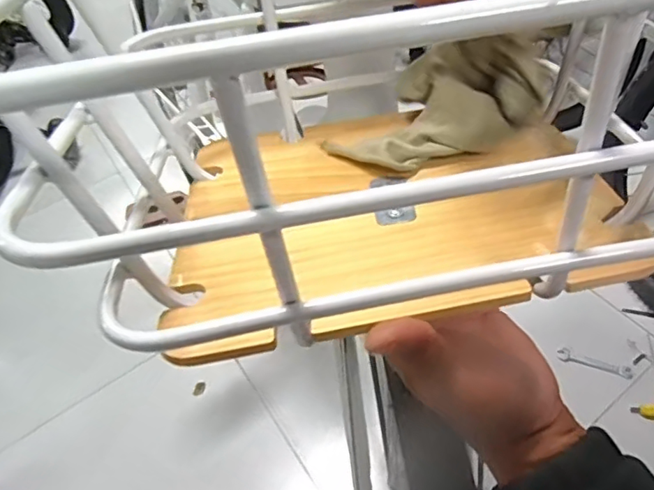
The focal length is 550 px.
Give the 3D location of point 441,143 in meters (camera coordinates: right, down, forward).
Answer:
(0.076, -0.067, 0.344)

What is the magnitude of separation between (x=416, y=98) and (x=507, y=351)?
0.184 m

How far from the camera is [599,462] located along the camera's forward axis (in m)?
0.287

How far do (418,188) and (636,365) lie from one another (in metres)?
0.898

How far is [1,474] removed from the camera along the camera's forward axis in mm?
963

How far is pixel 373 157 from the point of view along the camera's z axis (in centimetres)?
34.4

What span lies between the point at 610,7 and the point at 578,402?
863 mm

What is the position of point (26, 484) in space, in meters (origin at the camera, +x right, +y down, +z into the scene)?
(-0.462, 0.368, 0.967)

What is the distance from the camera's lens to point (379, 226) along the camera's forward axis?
309 millimetres

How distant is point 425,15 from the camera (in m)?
0.144

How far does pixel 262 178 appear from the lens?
17.9 cm

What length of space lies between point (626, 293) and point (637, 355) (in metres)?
0.130

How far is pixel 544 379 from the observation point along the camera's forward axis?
1.008 ft

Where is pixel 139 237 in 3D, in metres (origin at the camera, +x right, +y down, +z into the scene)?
(-0.059, -0.004, 0.186)

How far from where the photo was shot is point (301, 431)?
0.942 m

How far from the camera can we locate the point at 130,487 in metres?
0.984
